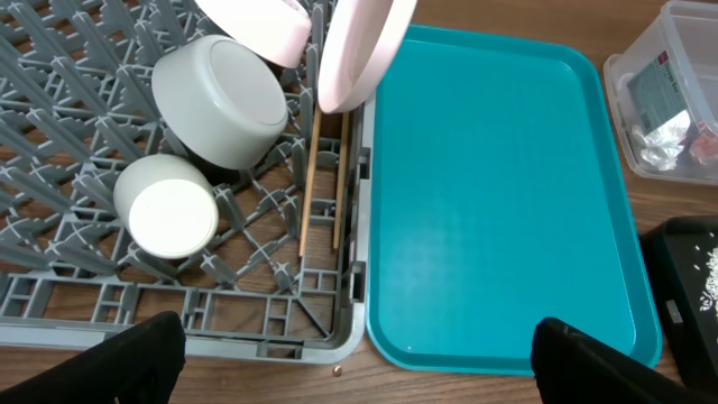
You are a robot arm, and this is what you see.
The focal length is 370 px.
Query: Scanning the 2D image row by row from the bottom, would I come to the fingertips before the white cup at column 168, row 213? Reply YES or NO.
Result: YES
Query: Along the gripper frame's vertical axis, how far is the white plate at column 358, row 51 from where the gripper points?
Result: 5 centimetres up
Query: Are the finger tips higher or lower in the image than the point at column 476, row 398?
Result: higher
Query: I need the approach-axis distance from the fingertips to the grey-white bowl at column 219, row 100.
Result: approx. 21 centimetres
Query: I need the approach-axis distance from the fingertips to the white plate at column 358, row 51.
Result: approx. 32 centimetres
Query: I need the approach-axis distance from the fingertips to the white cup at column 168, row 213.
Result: approx. 14 centimetres
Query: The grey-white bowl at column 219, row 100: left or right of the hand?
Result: left
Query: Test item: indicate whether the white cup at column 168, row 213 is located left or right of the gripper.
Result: left
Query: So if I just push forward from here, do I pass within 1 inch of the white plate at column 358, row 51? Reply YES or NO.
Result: NO
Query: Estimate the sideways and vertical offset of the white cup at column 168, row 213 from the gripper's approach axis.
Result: 13 centimetres left; 4 centimetres down
